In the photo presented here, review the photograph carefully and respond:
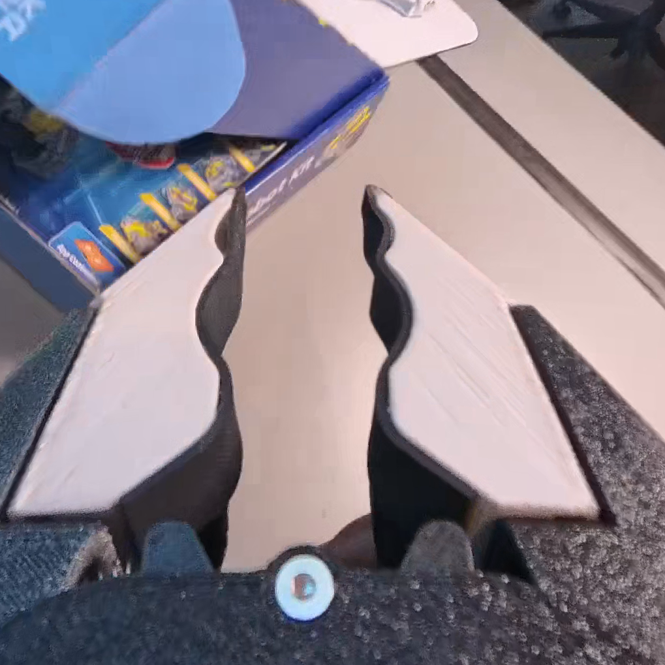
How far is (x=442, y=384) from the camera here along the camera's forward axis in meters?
0.082

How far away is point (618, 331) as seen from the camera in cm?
35.9

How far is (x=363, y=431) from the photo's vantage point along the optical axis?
272 millimetres

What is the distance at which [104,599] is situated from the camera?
0.055 meters

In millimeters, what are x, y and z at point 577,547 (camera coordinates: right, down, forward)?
(27, 23, 65)

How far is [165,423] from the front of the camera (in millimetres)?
75

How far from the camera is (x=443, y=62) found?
429 millimetres

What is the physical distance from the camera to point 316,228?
0.312 m

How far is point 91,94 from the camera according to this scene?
0.363 ft

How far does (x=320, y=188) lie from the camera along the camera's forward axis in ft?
1.071
